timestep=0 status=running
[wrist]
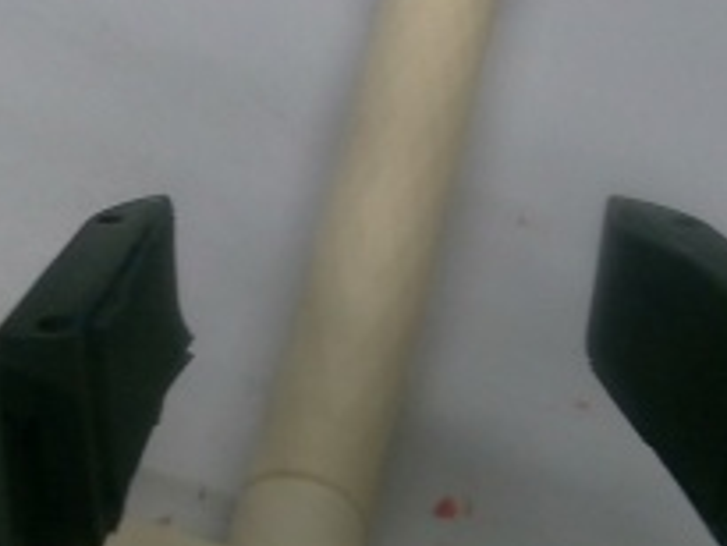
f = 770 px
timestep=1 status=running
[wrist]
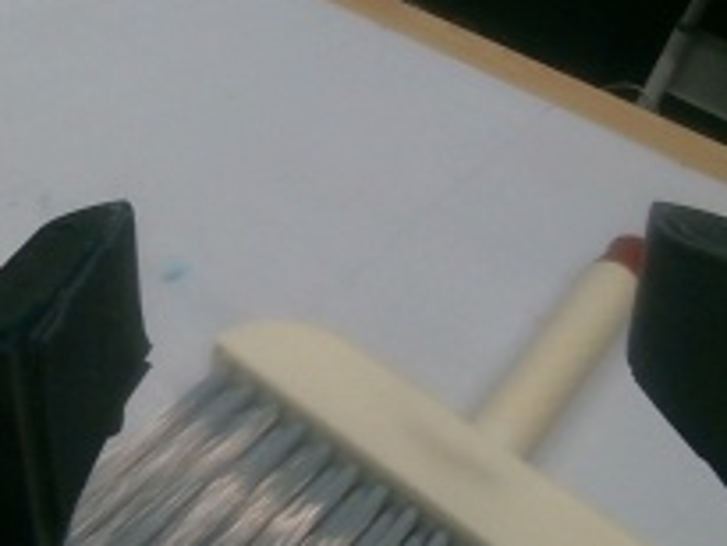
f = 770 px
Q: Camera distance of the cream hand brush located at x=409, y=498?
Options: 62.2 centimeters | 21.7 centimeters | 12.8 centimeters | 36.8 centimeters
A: 21.7 centimeters
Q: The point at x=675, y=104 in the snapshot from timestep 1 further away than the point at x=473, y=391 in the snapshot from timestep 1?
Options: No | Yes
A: Yes
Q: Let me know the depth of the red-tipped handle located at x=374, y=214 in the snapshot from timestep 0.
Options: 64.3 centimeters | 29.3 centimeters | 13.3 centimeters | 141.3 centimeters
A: 13.3 centimeters
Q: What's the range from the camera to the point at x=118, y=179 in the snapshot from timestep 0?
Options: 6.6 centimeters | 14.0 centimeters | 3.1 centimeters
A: 14.0 centimeters
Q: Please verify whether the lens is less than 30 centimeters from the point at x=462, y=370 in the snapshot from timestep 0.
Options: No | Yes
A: Yes
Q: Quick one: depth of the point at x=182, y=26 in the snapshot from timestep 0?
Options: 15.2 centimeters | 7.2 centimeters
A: 15.2 centimeters
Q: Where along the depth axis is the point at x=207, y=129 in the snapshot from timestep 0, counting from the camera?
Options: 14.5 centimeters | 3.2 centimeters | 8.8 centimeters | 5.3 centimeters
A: 14.5 centimeters
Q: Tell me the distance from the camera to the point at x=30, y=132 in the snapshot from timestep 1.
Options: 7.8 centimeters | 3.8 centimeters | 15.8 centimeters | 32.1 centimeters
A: 32.1 centimeters
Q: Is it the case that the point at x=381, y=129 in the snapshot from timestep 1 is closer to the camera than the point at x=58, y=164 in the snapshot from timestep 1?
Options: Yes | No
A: No
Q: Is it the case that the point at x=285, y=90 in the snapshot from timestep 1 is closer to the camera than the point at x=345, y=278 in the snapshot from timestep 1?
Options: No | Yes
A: No
